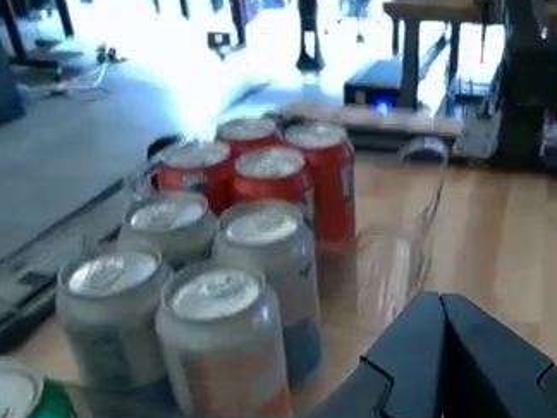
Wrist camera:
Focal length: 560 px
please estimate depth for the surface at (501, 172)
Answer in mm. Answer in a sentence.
The surface at (501, 172) has a depth from the camera of 681 millimetres.
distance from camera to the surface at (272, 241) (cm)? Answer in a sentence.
The range from the camera to the surface at (272, 241) is 35.4 centimetres.
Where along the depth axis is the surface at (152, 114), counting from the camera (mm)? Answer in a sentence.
Along the camera's viewing axis, the surface at (152, 114) is 3656 millimetres out.
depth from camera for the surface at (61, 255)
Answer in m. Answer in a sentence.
From the viewpoint of this photo, the surface at (61, 255) is 0.578 metres away.
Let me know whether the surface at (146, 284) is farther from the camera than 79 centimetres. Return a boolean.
false
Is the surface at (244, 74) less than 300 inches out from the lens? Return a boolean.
true
